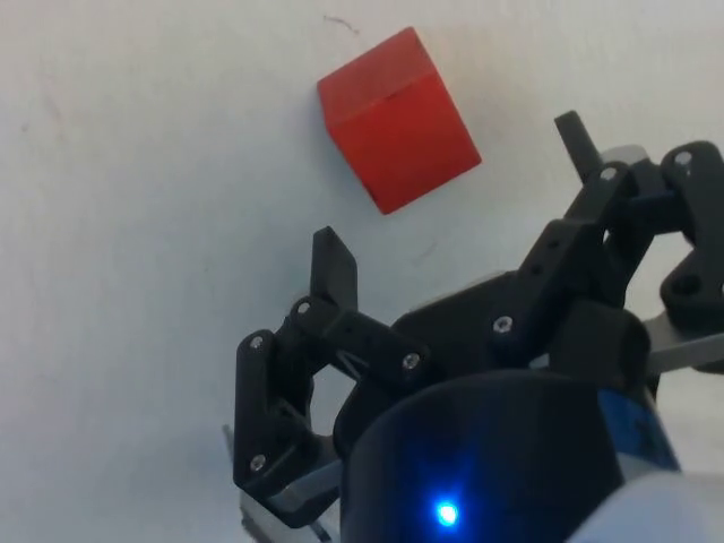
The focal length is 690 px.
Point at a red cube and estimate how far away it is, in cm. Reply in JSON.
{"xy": [398, 119], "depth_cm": 27.0}
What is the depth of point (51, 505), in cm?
46.0
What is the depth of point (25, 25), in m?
0.280
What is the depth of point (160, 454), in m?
0.444
